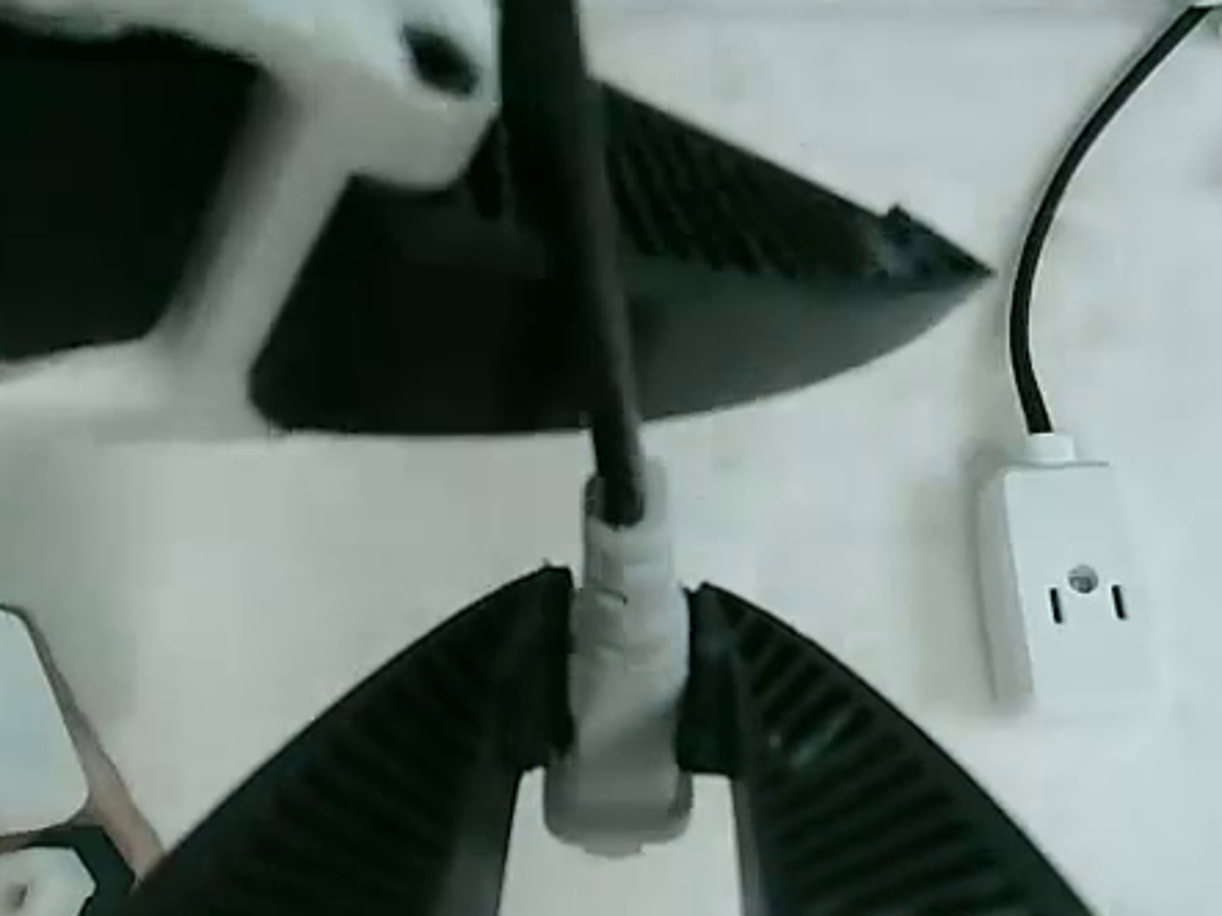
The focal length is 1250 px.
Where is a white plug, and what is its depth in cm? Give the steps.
Location: (1063, 591)
Edge pixels: (1045, 437), (1079, 711)
Size in the image = sqrt((1079 - 1045)**2 + (711 - 437)**2) = 276 px
Actual size ~ 5.7 cm
Depth = focal length * actual size / size in the image = 1250 * 5.7 / 276 = 25.8 cm
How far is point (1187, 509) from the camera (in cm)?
26.0
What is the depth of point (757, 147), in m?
0.290
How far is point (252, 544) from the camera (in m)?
0.258
